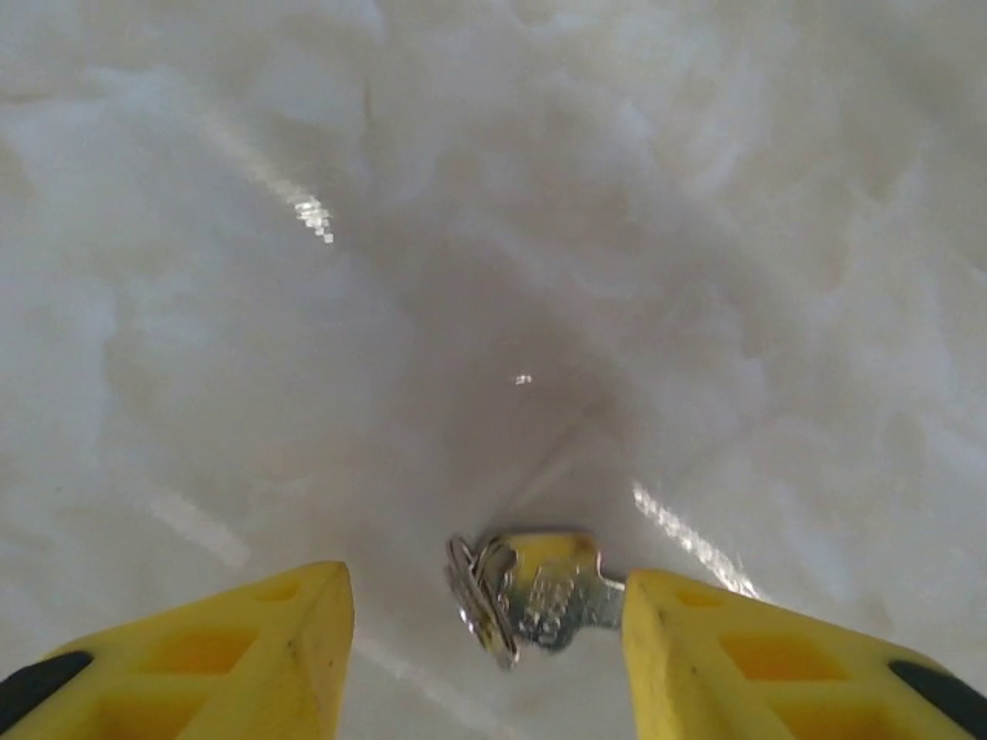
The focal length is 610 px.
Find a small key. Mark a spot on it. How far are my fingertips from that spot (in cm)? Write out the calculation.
Where the fingertips would meet: pixel (488, 596), depth ≈ 9.4 cm
Small key: pixel (574, 583), depth ≈ 11.0 cm
Ahead = object depth − fingertip depth = 11.0 − 9.4 = 1.6 cm
Right of the fingertips ≈ 1.6 cm
Down from the fingertips ≈ 0.4 cm
Straight-line distance = √(ahead² + right² + down²) = √(1.6² + 1.6² + 0.4²) = 2.3 cm
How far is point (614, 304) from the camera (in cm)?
10.2
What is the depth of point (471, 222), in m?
0.10
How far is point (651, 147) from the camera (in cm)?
9.7
